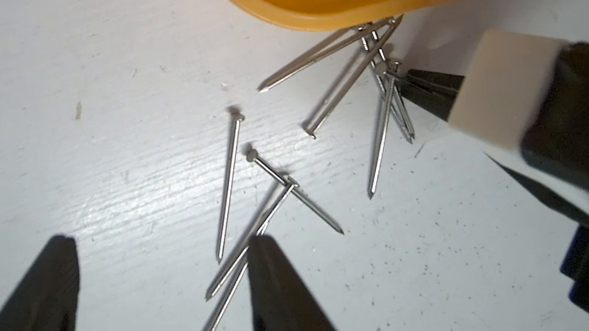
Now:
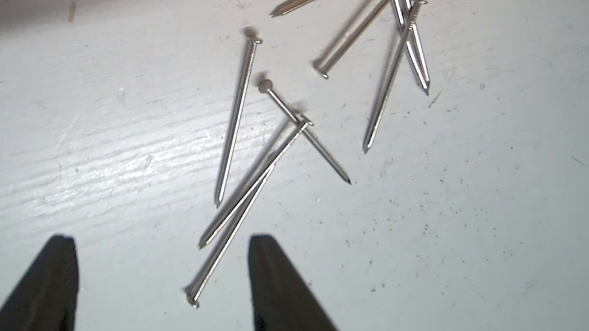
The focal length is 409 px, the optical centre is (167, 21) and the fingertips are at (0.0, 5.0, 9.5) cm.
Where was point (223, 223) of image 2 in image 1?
[225, 276]
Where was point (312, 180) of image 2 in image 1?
[306, 233]
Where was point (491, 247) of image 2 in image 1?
[497, 282]
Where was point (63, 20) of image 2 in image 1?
[72, 118]
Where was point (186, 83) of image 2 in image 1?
[180, 158]
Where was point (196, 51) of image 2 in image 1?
[187, 131]
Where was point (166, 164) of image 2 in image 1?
[170, 228]
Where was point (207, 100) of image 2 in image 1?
[201, 171]
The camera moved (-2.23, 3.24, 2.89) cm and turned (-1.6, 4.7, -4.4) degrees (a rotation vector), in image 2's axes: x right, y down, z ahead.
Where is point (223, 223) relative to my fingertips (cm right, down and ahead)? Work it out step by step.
Same point in image 1: (225, 276)
Lens distortion: small
Without the rotation = (225, 276) rotated by (1.6, -4.7, 4.4) degrees = (172, 261)
Disparity in x = 172 − 223 = -51 px
Pixels from centre = 172 − 167 = 5 px
Depth = (focal length × move right − pixels from centre × move ahead) ÷ disparity = (409 × (-2.23) − 5 × 2.89) ÷ (-51) = (-912.07 − 14.45) ÷ (-51) = -926.52 ÷ (-51) = 18.2 cm
Right of the camera ≈ 2.5 cm
Down from the camera ≈ 8.4 cm
From the fingertips = (right, down, depth) − fingertips = (2.5, 8.4, 18.2) − (0.0, 5.0, 9.5) = (2.5, 3.4, 8.7) cm
Would closing now pinch that exact spot? no
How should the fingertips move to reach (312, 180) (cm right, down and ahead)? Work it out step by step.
Same point in image 1: (306, 233)
Lens distortion: small
Without the rotation = (306, 233) rotated by (1.6, -4.7, 4.4) degrees = (252, 223)
Disparity in x = 252 − 312 = -60 px
Pixels from centre = 252 − 167 = 85 px
Depth = (focal length × move right − pixels from centre × move ahead) ÷ disparity = (409 × (-2.23) − 85 × 2.89) ÷ (-60) = (-912.07 − 245.65) ÷ (-60) = -1157.72 ÷ (-60) = 19.3 cm
Right of the camera ≈ 6.9 cm
Down from the camera ≈ 7.0 cm
From the fingertips = (right, down, depth) − fingertips = (6.9, 7.0, 19.3) − (0.0, 5.0, 9.5) = (6.9, 2.0, 9.8) cm
Would closing now pinch that exact spot? no
